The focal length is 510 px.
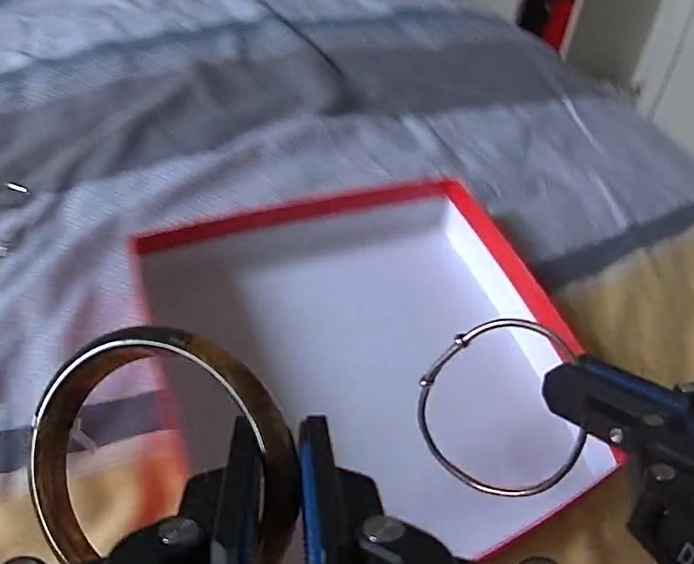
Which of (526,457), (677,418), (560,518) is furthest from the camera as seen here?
(526,457)

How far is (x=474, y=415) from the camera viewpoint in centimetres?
26.2

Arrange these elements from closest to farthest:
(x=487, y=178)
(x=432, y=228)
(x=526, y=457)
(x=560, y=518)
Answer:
(x=560, y=518) → (x=526, y=457) → (x=432, y=228) → (x=487, y=178)

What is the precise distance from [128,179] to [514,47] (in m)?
0.523

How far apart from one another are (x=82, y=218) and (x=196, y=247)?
0.337 ft

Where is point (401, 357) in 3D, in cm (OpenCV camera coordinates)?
(3.0, 4.1, 27.6)

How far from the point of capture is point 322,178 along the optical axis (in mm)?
357

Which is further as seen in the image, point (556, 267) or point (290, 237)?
point (556, 267)

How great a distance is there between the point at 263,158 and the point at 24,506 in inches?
10.69

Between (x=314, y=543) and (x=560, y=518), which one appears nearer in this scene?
(x=314, y=543)

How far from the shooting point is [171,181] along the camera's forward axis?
0.336m

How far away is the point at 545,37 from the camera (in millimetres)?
1441

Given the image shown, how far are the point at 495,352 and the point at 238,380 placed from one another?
0.208 metres

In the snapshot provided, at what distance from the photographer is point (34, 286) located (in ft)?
0.861

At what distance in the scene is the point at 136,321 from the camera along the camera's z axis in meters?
0.262

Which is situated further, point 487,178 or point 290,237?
point 487,178

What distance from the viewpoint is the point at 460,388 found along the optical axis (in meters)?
0.270

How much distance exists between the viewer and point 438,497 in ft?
0.757

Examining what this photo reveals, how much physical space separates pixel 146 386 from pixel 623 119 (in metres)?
0.580

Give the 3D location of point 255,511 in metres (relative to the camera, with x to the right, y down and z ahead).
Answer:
(-0.016, 0.041, 0.085)

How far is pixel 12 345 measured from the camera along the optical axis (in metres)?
0.234

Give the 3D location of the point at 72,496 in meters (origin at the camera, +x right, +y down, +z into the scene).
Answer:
(-0.120, 0.096, 0.190)

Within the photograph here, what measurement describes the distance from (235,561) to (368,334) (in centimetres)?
21.5
